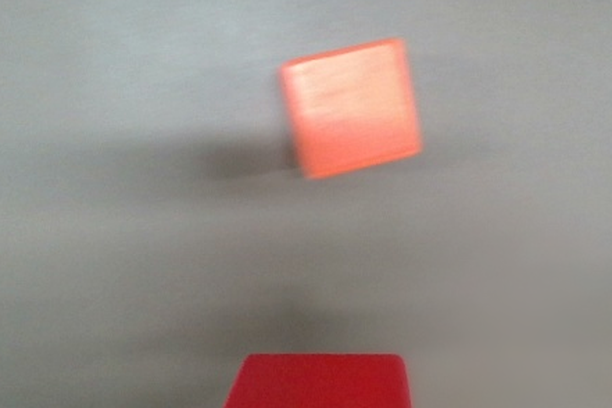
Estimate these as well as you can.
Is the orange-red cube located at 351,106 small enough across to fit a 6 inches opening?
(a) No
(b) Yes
b
